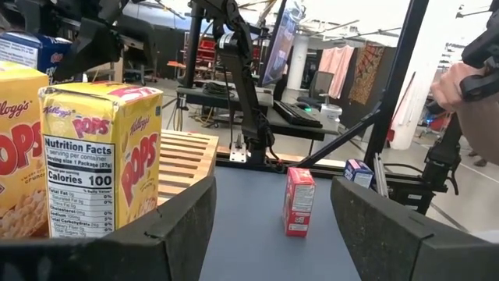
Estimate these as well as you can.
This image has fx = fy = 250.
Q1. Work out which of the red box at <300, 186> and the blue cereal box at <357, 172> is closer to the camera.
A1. the red box

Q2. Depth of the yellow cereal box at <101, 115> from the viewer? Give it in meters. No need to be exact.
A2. Looks like 0.12 meters.

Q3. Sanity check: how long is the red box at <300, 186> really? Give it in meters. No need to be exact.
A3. It measures roughly 0.13 meters.

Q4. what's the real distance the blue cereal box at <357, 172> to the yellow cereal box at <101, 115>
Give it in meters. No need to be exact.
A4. Roughly 0.55 meters.

